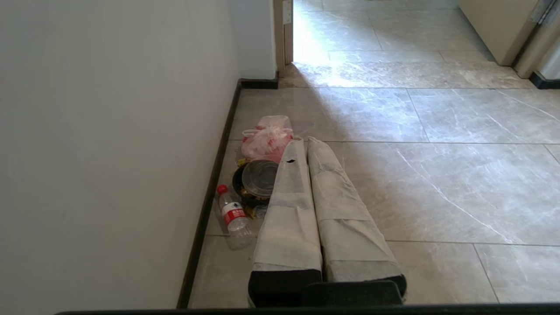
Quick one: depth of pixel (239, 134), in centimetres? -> approximately 114.9 centimetres
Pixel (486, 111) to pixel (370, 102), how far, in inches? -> approximately 18.8 inches
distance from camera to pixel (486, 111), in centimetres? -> approximately 119.2 centimetres
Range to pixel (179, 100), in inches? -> approximately 26.9 inches
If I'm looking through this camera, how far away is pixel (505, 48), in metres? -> approximately 1.389 metres
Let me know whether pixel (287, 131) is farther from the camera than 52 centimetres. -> yes
